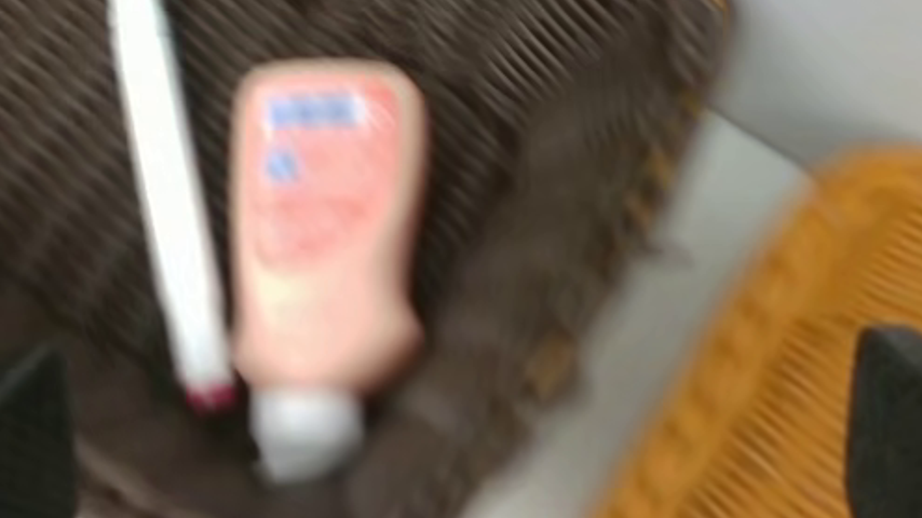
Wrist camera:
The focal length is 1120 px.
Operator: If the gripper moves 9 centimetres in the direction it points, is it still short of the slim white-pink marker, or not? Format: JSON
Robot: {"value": true}
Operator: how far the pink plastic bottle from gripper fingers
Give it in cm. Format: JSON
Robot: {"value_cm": 18.7}
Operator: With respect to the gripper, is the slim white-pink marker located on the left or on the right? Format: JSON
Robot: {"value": "left"}
